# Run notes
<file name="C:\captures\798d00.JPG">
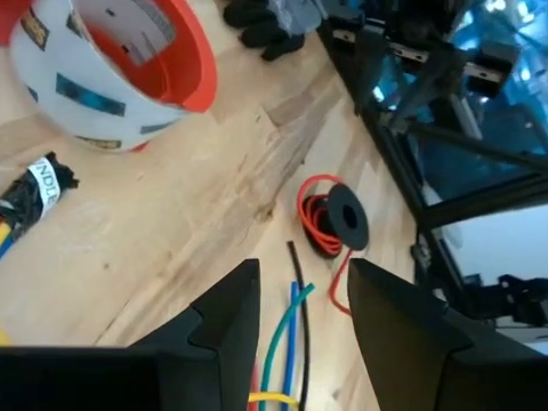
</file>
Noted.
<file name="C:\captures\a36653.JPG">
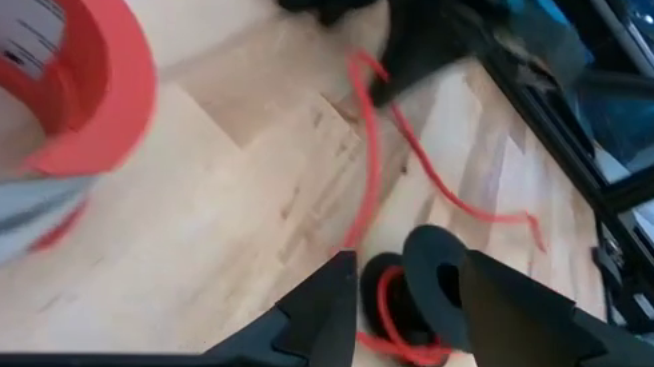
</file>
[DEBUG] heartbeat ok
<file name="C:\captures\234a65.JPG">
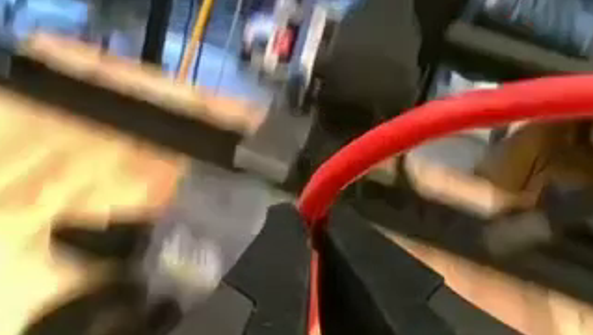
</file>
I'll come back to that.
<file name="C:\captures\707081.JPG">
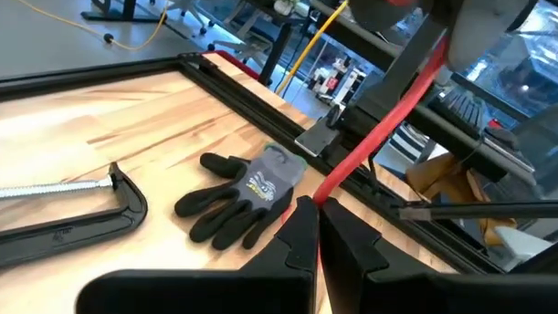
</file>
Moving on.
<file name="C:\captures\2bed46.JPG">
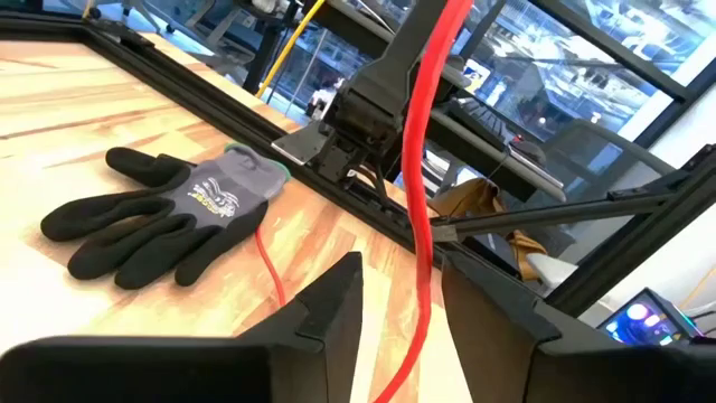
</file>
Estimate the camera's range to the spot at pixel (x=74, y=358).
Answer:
1.4 inches
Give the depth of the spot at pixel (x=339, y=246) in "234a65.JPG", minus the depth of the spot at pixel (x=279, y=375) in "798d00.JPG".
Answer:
-6.8 inches
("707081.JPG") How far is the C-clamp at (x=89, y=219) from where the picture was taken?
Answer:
10.9 inches
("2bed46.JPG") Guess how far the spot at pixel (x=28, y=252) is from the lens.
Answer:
8.8 inches
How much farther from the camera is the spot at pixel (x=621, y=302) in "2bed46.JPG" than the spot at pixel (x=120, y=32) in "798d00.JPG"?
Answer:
95.6 inches
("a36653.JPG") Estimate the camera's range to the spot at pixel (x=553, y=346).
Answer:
2.3 inches
